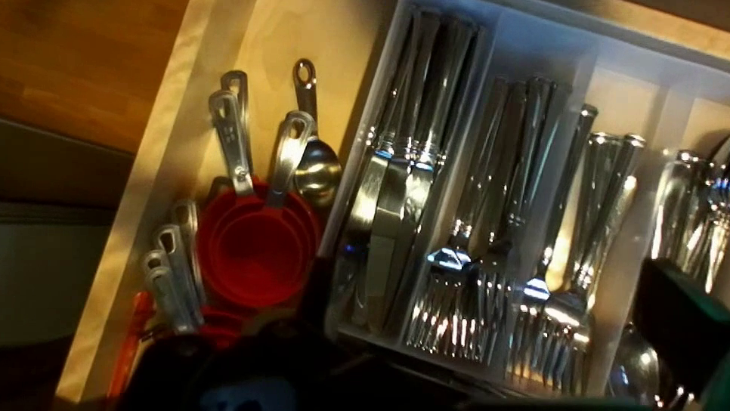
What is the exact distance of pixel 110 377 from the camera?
403mm

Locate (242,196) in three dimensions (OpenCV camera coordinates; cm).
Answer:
(-8.6, -0.6, 39.3)

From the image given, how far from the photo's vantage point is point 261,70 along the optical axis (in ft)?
1.469

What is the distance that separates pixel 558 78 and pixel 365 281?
0.209 meters

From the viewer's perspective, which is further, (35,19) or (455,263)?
(35,19)

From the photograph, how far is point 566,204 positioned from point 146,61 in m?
1.096

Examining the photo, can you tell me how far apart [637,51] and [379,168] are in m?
0.196

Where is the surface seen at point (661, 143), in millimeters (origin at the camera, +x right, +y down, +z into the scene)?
(216, -45, 400)

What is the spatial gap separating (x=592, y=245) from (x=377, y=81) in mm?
199

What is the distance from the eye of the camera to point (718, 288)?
0.384 meters

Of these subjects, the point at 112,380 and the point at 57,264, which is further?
the point at 57,264

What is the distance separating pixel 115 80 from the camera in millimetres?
1255

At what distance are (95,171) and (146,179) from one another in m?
0.141

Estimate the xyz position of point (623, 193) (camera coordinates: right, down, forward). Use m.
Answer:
(0.192, -0.009, 0.408)

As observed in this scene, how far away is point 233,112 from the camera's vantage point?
15.58 inches

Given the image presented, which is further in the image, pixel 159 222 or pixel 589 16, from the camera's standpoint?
pixel 159 222

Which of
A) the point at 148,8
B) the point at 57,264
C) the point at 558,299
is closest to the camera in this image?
the point at 558,299

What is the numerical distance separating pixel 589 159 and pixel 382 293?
0.185 meters

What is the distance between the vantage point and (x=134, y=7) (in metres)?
1.249

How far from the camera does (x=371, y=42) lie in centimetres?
44.3

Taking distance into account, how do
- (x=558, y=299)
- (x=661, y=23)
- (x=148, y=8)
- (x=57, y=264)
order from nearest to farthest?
1. (x=661, y=23)
2. (x=558, y=299)
3. (x=57, y=264)
4. (x=148, y=8)

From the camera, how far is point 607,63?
1.347 ft

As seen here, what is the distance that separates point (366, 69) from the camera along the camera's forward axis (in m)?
0.442
